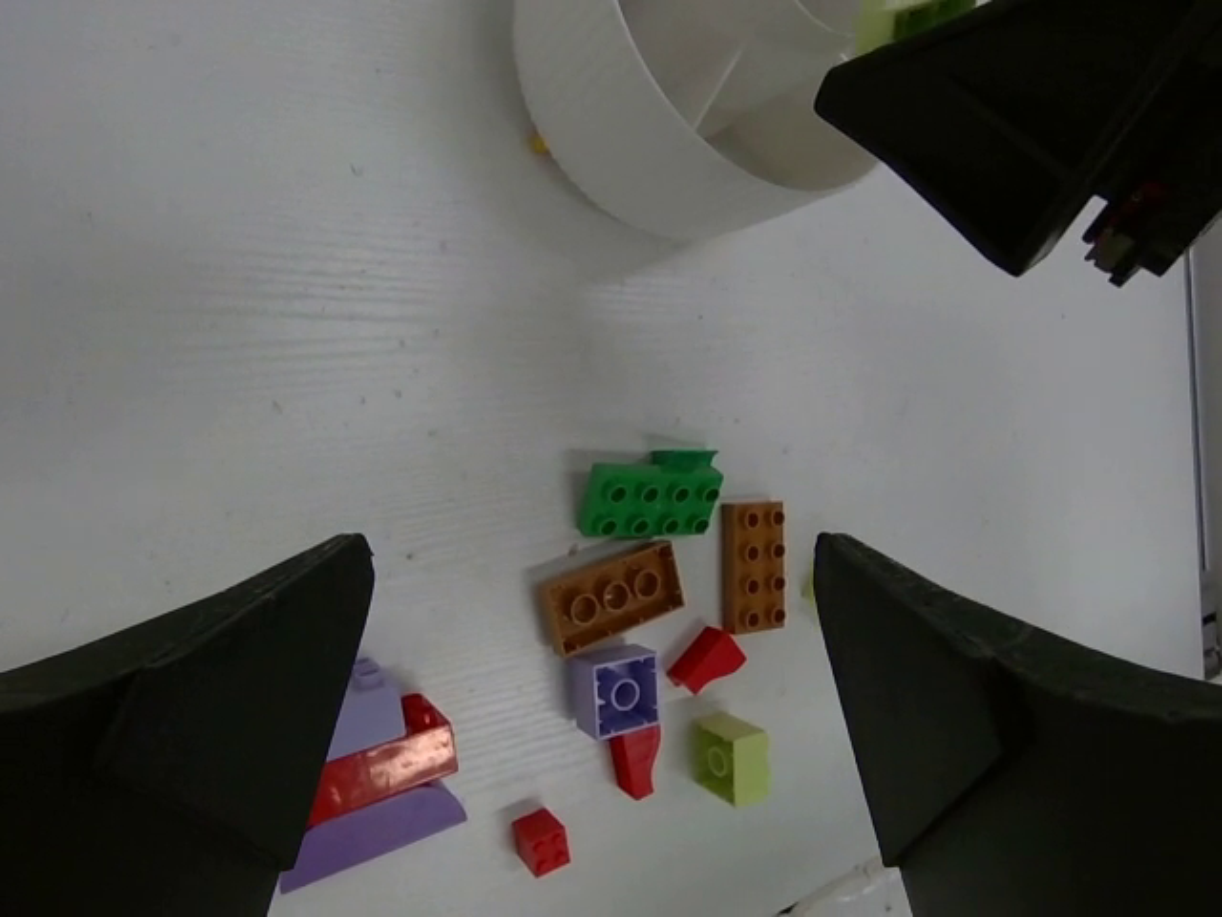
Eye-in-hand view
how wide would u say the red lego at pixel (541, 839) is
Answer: 2.2 centimeters
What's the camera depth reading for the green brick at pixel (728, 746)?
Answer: 33.8 centimeters
